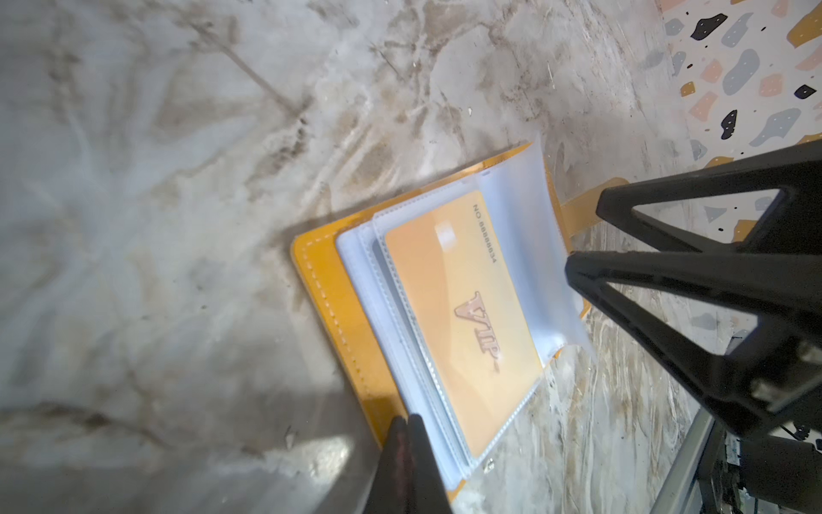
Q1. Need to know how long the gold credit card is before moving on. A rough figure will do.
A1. 3 in

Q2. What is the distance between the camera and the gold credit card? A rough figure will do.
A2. 4 in

